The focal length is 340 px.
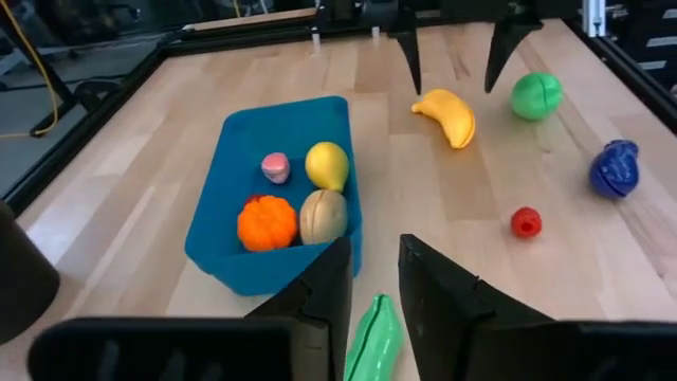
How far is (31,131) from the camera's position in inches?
94.51

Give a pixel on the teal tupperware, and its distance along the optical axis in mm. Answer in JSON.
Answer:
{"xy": [229, 229], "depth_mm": 307}

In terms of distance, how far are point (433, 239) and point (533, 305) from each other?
0.087 metres

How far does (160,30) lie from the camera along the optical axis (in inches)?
132.54

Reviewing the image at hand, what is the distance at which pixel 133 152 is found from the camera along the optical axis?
45.5 centimetres

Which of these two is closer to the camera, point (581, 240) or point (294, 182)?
point (581, 240)

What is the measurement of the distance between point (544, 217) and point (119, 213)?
426 millimetres

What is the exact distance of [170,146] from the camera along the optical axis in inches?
17.83

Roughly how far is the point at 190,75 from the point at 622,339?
0.678m

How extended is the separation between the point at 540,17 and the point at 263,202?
0.286 m

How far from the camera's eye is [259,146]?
0.379 m

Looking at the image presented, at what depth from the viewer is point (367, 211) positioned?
0.325 meters

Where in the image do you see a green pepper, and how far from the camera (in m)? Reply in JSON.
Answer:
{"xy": [372, 333], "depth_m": 0.211}

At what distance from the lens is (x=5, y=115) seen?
8.750ft

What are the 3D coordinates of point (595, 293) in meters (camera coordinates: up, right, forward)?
(-0.070, 0.180, 0.240)

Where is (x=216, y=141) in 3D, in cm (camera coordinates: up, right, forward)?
(6.9, -16.4, 44.6)

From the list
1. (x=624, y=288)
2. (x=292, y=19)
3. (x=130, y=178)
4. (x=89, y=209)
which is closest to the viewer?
(x=624, y=288)

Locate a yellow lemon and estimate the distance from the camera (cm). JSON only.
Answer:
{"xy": [327, 165], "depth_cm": 32.1}

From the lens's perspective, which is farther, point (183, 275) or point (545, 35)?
point (545, 35)

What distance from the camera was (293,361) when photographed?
0.117ft
